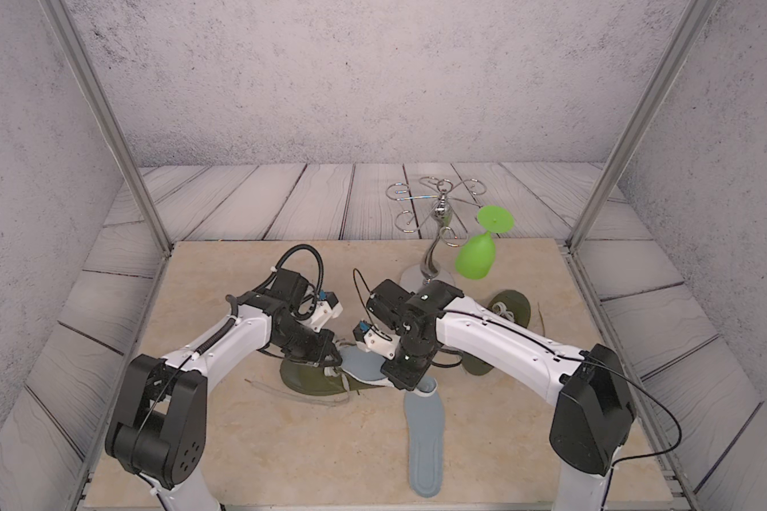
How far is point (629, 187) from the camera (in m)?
1.040
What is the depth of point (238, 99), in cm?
95.5
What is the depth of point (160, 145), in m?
1.040
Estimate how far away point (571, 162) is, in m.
1.079
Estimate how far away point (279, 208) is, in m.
1.183
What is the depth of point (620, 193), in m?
1.072
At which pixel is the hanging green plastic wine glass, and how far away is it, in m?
(474, 257), 0.968 m
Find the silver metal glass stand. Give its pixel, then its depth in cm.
(445, 196), 90.1 cm
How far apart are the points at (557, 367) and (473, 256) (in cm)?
49.7
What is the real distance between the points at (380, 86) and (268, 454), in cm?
80.3
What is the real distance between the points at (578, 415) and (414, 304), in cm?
24.2
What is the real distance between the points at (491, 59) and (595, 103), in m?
0.272
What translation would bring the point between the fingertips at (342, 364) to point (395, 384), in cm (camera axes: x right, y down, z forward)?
10.1, 2.8, -5.4
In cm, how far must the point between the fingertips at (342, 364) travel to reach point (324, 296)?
14.4
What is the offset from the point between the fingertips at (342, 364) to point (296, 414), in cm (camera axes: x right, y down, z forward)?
-9.6, 11.4, 4.2
